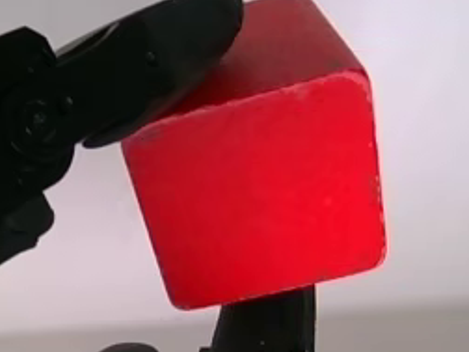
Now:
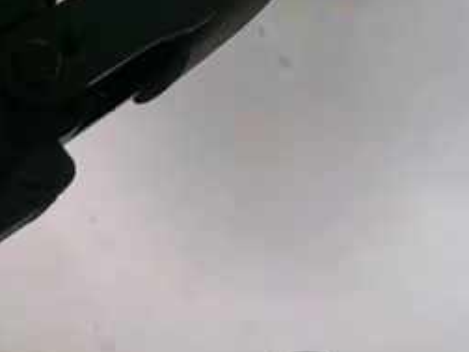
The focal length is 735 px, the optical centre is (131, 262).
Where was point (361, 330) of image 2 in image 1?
[79, 187]
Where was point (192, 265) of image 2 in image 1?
out of view
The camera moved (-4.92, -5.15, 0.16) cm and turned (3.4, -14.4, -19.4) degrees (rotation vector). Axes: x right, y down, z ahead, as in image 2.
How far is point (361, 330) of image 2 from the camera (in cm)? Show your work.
In image 1: (79, 187)
Lens distortion: small
Corrected for the turn = (79, 187) rotated by (-3.4, 14.4, 19.4) degrees = (283, 248)
Parallax in y = 248 - 330 = -82 px
Pixels from centre = 248 - 262 = -14 px
Depth = (focal length × move down - pixels from centre × move ahead) / parallax = (735 × (-5.15) - (-14) × 0.16) / (-82) = (-3785.25 - (-2.24)) / (-82) = -3783.01 / (-82) = 46.1 cm
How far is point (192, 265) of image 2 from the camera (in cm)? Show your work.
In image 1: out of view, so can't triangulate
Estimated depth ≈ 43.6 cm
